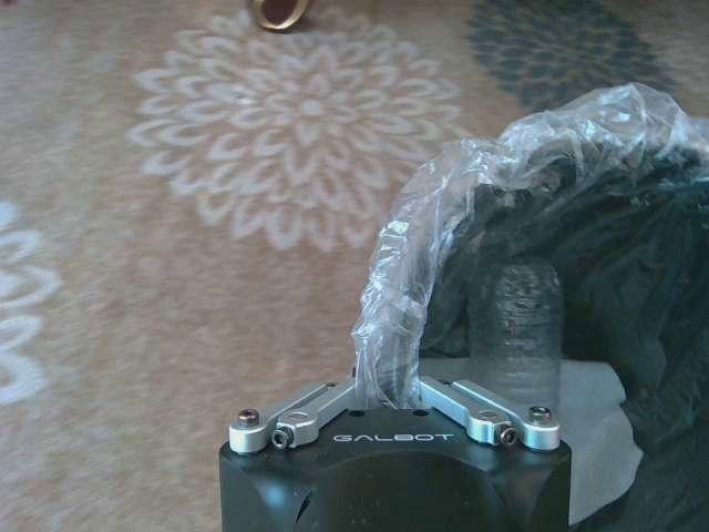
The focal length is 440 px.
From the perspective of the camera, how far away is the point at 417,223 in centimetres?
16.4

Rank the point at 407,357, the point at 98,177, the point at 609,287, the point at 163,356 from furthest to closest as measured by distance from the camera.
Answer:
the point at 98,177
the point at 163,356
the point at 609,287
the point at 407,357

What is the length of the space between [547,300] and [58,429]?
415 millimetres

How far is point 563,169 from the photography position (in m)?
0.183

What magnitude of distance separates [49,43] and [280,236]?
1.371 ft

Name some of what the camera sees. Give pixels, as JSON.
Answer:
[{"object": "clear bottle", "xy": [513, 323]}]

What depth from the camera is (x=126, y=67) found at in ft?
1.891

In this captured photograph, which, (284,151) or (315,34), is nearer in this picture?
(284,151)

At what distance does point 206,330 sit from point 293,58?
16.67 inches

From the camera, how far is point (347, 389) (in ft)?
0.524

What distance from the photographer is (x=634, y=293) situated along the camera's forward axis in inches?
9.25

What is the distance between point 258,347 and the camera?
1.451ft

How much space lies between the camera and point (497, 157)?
17.5 centimetres

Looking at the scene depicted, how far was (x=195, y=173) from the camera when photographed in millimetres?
521

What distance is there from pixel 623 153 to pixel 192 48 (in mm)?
610

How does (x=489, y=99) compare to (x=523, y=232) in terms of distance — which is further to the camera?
(x=489, y=99)

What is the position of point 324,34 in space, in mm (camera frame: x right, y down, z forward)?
(-50, -365, 668)

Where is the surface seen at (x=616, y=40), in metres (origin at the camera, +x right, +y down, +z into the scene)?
(0.475, -0.424, 0.791)
